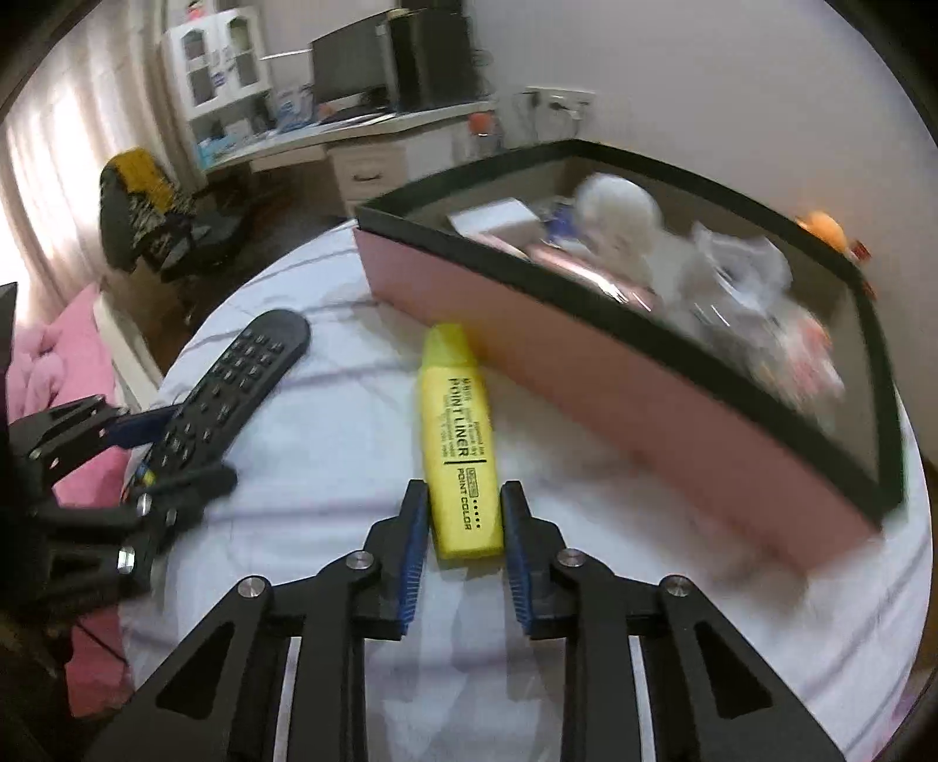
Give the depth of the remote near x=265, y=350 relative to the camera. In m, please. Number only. 0.168
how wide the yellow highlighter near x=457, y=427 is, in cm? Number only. 2.3
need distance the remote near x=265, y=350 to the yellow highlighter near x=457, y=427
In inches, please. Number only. 4.6
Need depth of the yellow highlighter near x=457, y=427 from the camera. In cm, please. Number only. 11.9
